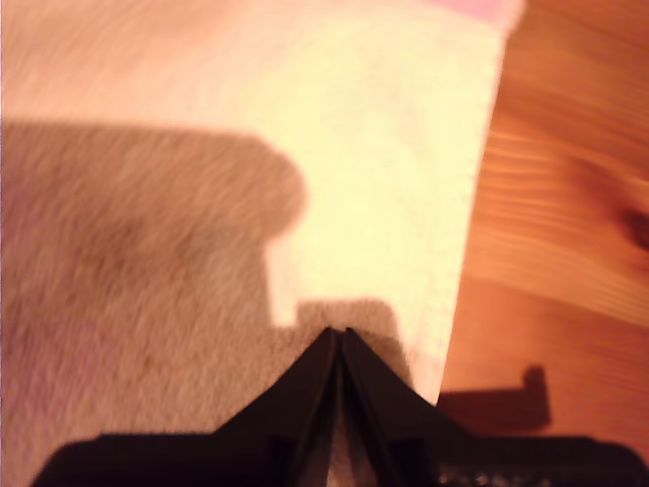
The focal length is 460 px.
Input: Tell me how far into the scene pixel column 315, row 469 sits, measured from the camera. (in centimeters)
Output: About 9.4 cm.
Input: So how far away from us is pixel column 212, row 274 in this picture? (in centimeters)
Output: About 12.6 cm.
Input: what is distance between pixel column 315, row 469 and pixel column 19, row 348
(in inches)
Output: About 3.2 in.
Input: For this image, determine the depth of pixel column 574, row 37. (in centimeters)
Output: About 15.1 cm.
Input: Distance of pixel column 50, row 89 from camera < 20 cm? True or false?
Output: True.
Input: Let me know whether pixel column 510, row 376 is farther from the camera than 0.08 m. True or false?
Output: True.
